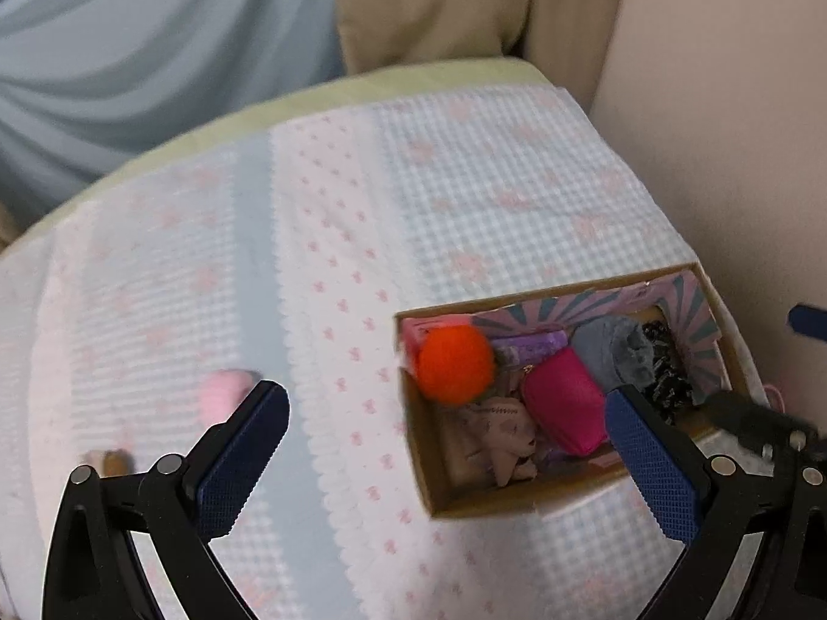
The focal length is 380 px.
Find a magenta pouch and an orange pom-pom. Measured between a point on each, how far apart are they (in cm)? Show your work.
Magenta pouch: at (564, 400), depth ≈ 30.1 cm
Orange pom-pom: at (455, 363), depth ≈ 28.9 cm
Gap across the image ≈ 10.2 cm
Depth gap = 30.1 - 28.9 = 1.2 cm
Total distance = sqrt(gap across the image^2 + depth gap^2) = sqrt(10.2^2 + 1.2^2) = 10.3 cm
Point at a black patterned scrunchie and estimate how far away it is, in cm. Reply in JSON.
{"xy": [667, 375], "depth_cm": 32.1}
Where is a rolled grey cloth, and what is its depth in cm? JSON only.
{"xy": [613, 351], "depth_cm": 30.3}
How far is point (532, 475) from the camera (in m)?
0.291
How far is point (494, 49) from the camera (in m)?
0.568
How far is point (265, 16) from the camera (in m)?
0.518
